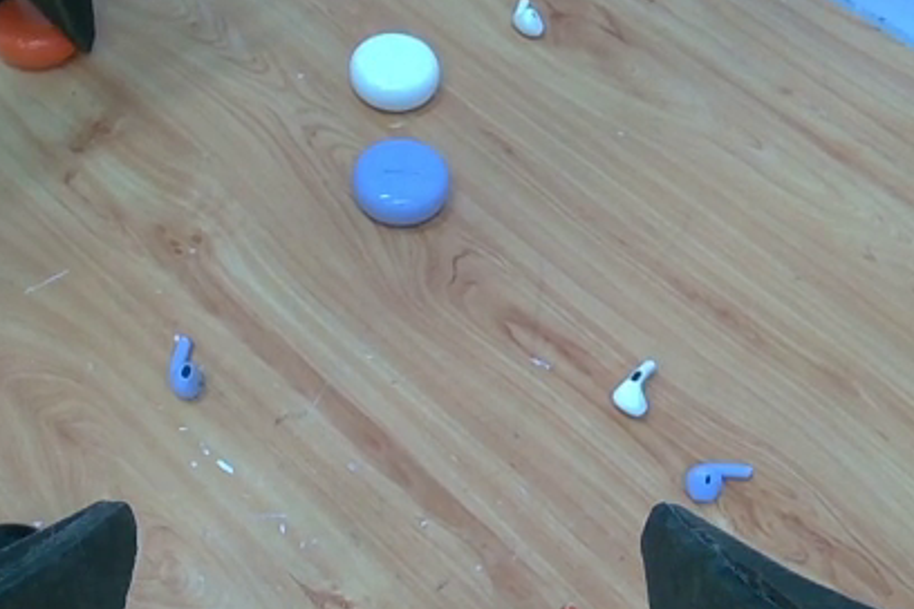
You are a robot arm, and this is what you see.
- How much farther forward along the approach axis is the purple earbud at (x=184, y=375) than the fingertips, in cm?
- Along where the gripper points, the separation between its tips and the purple earbud at (x=184, y=375) is 18.2 centimeters.
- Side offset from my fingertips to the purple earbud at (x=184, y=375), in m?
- Measured left/right from the fingertips, the purple earbud at (x=184, y=375) sits 0.100 meters left.
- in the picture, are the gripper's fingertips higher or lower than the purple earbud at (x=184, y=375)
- The gripper's fingertips are lower in the picture.
